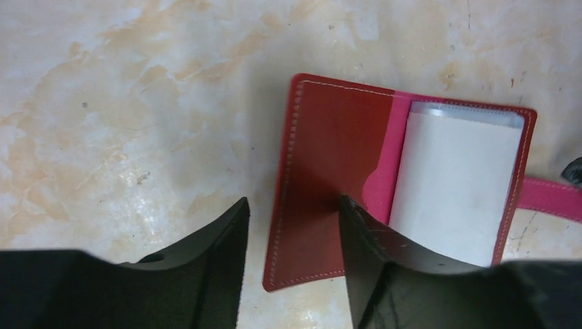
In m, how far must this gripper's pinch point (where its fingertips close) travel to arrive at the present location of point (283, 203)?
0.006

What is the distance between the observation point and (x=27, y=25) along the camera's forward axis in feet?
0.441

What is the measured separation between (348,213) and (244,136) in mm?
70

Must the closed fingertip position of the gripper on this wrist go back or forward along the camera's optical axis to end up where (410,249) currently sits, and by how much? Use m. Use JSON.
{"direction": "back", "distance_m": 0.067}

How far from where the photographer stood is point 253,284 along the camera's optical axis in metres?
0.176

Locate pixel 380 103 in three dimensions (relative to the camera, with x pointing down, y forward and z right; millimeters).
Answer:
(-33, 157, 45)

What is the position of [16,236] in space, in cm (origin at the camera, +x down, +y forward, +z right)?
(3.7, 15.1, -14.4)

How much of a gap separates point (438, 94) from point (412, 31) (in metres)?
0.038

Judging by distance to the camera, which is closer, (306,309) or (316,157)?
(316,157)

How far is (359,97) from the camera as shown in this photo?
0.498ft

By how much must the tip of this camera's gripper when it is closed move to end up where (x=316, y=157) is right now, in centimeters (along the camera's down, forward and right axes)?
(-2.3, 0.1, 1.1)

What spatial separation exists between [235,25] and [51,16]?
83mm

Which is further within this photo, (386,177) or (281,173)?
(386,177)

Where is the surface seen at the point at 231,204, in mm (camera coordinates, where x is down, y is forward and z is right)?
(22, 164, -35)

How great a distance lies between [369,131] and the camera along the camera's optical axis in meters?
0.158

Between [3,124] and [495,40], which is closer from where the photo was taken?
[3,124]

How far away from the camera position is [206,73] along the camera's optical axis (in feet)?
0.490

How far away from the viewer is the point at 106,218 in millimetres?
156

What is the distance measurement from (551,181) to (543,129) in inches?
1.39

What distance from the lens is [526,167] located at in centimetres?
18.6

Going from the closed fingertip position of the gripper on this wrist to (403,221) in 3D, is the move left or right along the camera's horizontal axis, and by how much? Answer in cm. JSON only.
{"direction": "right", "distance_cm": 6.2}

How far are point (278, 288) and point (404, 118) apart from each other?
4.71 inches

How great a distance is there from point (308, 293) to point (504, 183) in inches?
5.11

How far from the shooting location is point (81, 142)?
0.147 meters

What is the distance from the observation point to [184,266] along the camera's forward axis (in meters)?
0.064
